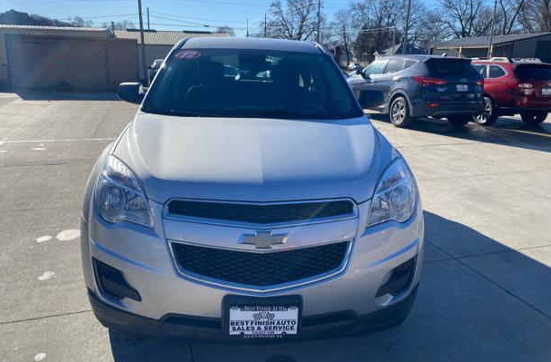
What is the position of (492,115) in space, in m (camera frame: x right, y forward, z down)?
(5.55, 11.45, -1.67)

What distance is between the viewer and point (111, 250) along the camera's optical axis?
2056 mm

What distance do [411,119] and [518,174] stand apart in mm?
4182

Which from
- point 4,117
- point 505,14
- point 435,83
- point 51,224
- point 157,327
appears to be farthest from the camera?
point 505,14

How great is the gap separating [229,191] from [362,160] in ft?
2.54

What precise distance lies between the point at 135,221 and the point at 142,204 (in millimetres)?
85

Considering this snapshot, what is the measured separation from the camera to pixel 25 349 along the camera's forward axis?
8.13ft

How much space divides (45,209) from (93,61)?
19865 millimetres

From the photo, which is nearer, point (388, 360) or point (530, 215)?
point (388, 360)

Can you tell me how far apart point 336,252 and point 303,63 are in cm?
211

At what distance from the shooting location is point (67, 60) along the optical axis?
71.8ft

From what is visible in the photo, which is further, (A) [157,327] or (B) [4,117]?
(B) [4,117]

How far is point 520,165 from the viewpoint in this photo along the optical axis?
7.43 metres

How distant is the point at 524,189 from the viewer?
19.8 feet

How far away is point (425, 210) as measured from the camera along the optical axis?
4957 millimetres

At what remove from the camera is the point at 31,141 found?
27.8ft

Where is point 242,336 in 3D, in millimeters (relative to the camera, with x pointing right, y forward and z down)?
(-150, 2049, 714)

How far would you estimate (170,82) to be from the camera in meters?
3.41

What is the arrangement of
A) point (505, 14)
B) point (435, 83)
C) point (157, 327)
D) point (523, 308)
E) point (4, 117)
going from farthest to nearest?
point (505, 14)
point (4, 117)
point (435, 83)
point (523, 308)
point (157, 327)

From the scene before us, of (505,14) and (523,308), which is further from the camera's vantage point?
(505,14)

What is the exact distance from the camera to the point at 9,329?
8.68ft

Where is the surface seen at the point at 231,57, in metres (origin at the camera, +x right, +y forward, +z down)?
(-0.37, 3.68, -1.02)

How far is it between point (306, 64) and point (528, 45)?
4864cm
